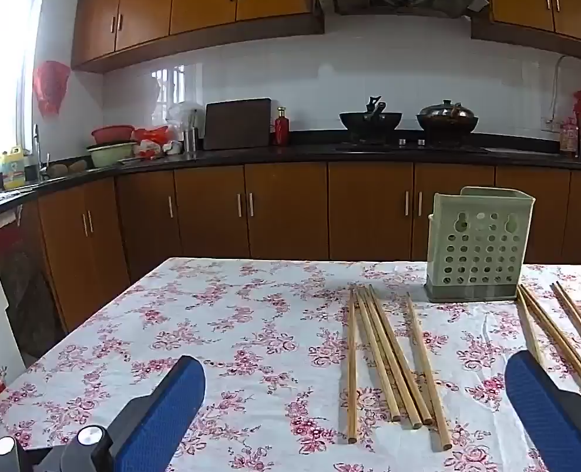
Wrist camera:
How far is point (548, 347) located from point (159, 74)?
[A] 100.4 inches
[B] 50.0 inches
A

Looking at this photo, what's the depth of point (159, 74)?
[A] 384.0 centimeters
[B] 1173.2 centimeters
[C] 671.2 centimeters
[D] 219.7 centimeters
D

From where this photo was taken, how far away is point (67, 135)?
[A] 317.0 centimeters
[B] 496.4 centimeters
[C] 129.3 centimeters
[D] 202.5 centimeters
D

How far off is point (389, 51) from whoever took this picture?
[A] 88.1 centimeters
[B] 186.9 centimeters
B

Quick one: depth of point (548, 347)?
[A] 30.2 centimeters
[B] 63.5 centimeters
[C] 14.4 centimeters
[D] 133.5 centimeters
A

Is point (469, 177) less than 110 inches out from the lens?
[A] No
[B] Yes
B

